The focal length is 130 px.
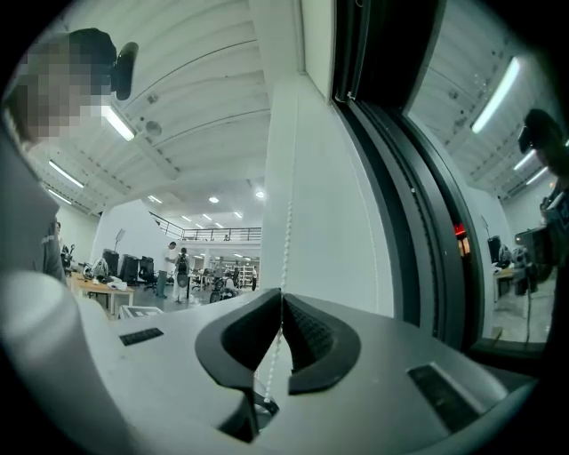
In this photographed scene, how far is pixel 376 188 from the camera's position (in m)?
0.241

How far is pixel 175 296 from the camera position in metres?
2.670

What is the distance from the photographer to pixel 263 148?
5.218ft

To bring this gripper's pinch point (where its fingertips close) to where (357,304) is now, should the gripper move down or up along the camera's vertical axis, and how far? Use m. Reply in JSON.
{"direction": "down", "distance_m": 0.086}

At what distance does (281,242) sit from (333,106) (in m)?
0.511

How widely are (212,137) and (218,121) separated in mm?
250

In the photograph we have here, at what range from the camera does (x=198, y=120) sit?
112.2 centimetres

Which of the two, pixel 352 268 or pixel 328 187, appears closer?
pixel 352 268

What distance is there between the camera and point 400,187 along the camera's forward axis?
20.1 cm

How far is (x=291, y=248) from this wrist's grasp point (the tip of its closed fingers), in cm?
13.4

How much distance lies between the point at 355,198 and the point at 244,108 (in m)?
1.497

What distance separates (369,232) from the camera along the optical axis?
231 mm

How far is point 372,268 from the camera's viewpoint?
0.212 metres

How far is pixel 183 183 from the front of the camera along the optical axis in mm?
1867

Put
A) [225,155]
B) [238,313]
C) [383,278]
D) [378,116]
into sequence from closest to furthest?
[238,313]
[383,278]
[378,116]
[225,155]

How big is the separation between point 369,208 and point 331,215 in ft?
0.277

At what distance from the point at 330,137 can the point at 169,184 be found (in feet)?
8.490

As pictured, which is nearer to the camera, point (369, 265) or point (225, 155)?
point (369, 265)

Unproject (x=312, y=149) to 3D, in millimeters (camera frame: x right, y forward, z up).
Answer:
(76, 307, 192)

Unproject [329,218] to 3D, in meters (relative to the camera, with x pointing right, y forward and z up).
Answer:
(0.091, 0.249, 0.015)

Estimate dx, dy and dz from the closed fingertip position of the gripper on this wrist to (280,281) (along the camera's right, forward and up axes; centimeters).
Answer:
(0.4, 11.4, -4.3)

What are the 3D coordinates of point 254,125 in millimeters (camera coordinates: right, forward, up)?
(-305, 1279, 1116)

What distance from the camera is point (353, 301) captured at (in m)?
0.202

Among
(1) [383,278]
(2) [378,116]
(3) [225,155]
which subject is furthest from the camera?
(3) [225,155]

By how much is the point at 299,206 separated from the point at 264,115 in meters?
1.459

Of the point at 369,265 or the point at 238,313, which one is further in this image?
the point at 369,265

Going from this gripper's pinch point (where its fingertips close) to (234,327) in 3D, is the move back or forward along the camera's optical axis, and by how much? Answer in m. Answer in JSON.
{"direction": "back", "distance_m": 0.049}
